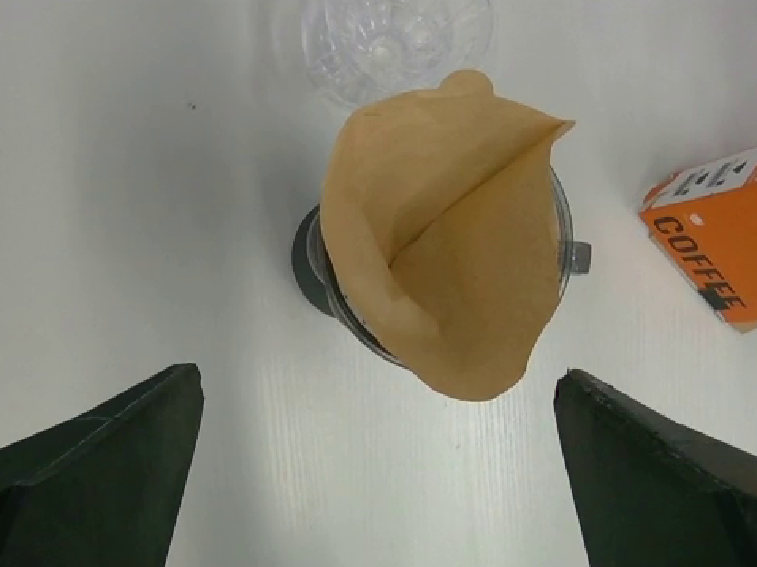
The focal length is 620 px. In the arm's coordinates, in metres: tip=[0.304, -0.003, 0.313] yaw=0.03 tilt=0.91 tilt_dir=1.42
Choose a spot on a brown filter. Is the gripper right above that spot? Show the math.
Brown filter: at (437, 211)
Where the gripper would land: (288, 343)
Gap right in the image ≈ 0.054 m
Gap up in the image ≈ 0.064 m
Image right, in the arm's axes = (cos(yaw), sin(yaw)) = (cos(0.03), sin(0.03)) = (1.000, 0.030)
Image up, in the arm's axes = (-sin(yaw), cos(yaw)) = (-0.030, 1.000)
Move = gap right × image right + gap up × image up = 0.054 × (1.000, 0.030) + 0.064 × (-0.030, 1.000) = (0.052, 0.066) m
Target = tip + move = (0.304, -0.003) + (0.052, 0.066) = (0.356, 0.063) m
Distance to move = √(0.052² + 0.066²) = 0.084 m
Lined up (within 0.02 m)? 0.084 ≥ 0.02, so no
